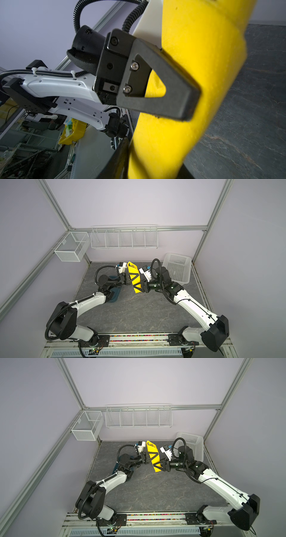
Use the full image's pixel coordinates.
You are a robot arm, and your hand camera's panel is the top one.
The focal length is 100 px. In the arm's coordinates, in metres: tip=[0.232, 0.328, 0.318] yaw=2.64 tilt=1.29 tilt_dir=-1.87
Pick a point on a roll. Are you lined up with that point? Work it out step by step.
Roll: pixel (193, 74)
Going straight down, the gripper lands at: (207, 172)
Offset right in the picture: about 0.061 m, after correcting for the viewing angle (in raw pixels, the point is left of the landing spot)
Offset up in the picture: about 0.008 m
Picture right, in the arm's axes = (cos(yaw), sin(yaw)) = (cos(2.64), sin(2.64)) = (-0.877, 0.481)
Picture up, in the arm's axes = (-sin(yaw), cos(yaw)) = (-0.481, -0.877)
Move = offset right * picture right + offset up * picture up = 0.061 * (-0.877, 0.481) + 0.008 * (-0.481, -0.877) = (-0.057, 0.022) m
New position = tip + move = (0.232, 0.328) + (-0.057, 0.022) = (0.175, 0.350) m
Length of the move = sqrt((-0.057)^2 + 0.022^2) = 0.061 m
Lined up (within 0.02 m)? 0.061 >= 0.02, so no
